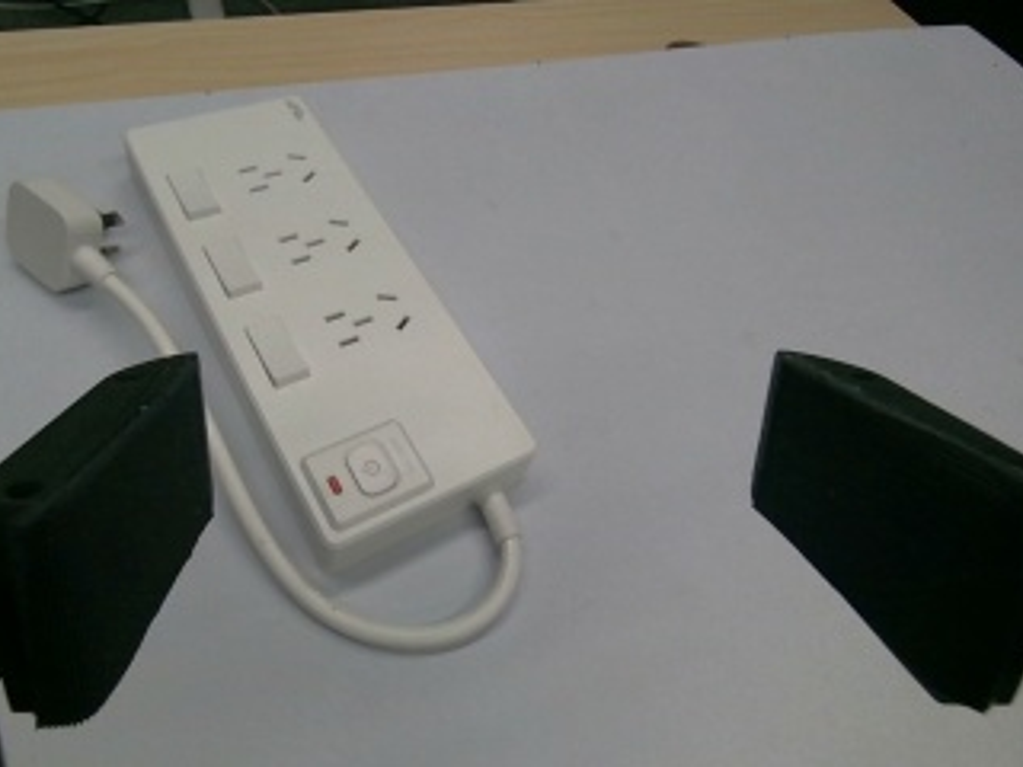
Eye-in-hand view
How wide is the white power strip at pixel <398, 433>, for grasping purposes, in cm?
8.2 centimetres.
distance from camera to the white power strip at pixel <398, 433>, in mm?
244 millimetres.
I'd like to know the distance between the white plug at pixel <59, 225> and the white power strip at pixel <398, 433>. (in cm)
15.0 centimetres.
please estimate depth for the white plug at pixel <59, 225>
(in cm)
25.9 centimetres.
